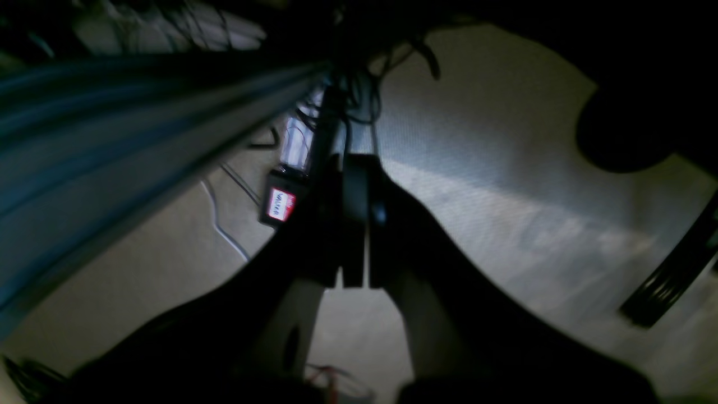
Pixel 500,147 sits fifty-six centimetres from the camera.
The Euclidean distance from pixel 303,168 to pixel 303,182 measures three centimetres.
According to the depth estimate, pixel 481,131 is fifty-five centimetres from the camera.
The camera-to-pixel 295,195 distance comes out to sixty-four centimetres.
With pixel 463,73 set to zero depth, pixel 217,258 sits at thirty-two centimetres.
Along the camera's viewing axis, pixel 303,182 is sixty-four centimetres out.
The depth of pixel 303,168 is sixty-two centimetres.
